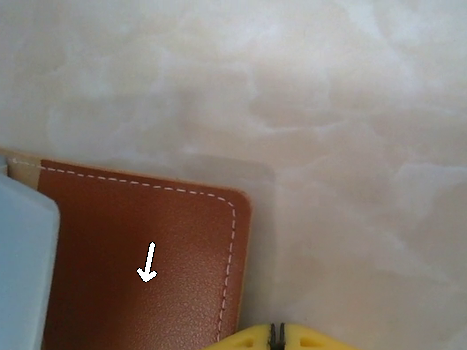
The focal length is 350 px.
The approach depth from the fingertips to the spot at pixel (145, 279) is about 0.011m.
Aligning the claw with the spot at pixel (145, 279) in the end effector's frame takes 0.038m left and 0.013m up.
